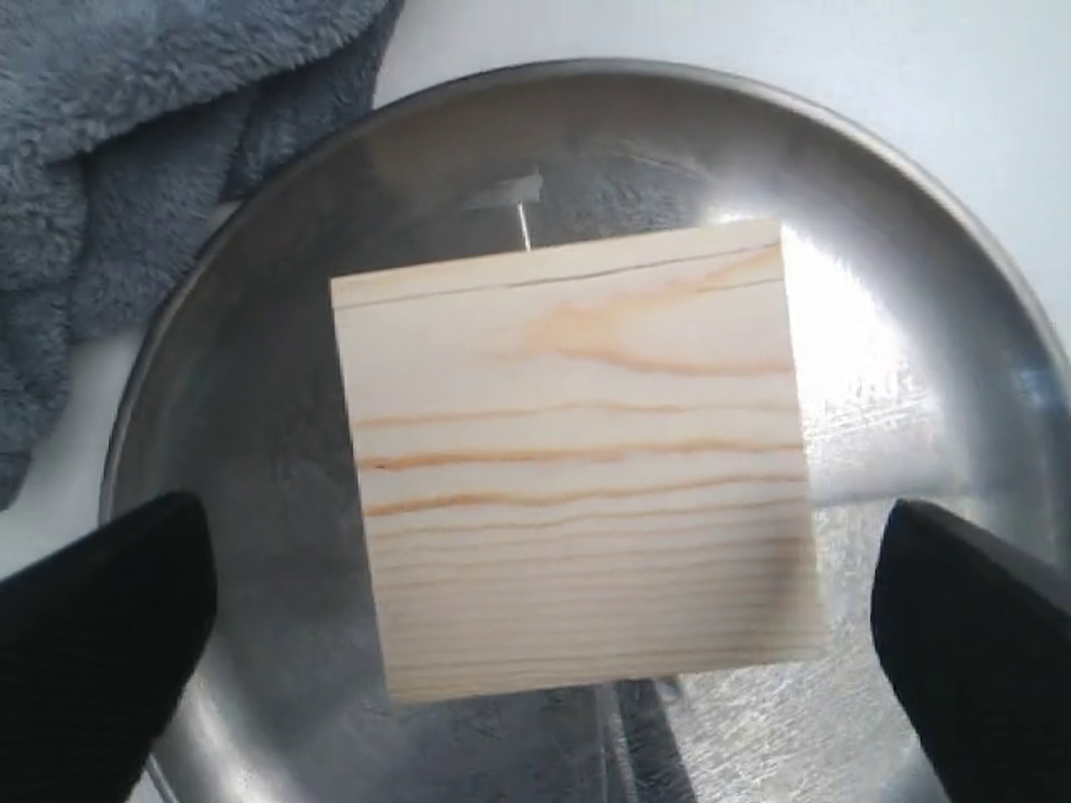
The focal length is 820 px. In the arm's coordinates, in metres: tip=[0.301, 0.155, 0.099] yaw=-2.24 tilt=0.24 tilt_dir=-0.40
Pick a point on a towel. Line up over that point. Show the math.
Towel: at (151, 109)
Where the gripper would land: (551, 532)
Gap right in the picture ≈ -0.080 m
Gap up in the picture ≈ 0.077 m
Picture right, in the arm's axes = (cos(yaw), sin(yaw)) = (cos(-2.24), sin(-2.24)) = (-0.620, -0.784)
Picture up, in the arm's axes = (-sin(yaw), cos(yaw)) = (0.784, -0.620)
Move = gap right × picture right + gap up × picture up = -0.080 × (-0.620, -0.784) + 0.077 × (0.784, -0.620) = (0.110, 0.015) m
Target = tip + move = (0.301, 0.155) + (0.110, 0.015) = (0.411, 0.170) m
Distance to move = √(0.110² + 0.015²) = 0.111 m
Already lined up (within 0.02 m)? 0.111 ≥ 0.02, so no
